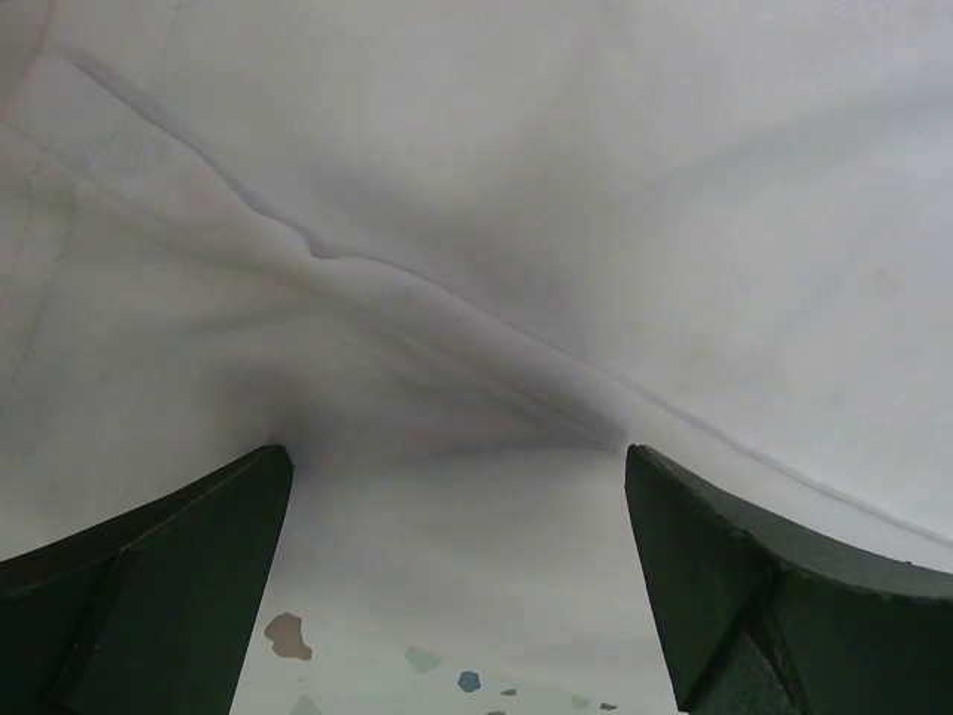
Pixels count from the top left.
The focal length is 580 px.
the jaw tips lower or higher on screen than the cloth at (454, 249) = lower
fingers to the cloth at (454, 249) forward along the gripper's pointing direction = 3.1cm
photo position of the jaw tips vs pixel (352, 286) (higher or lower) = lower
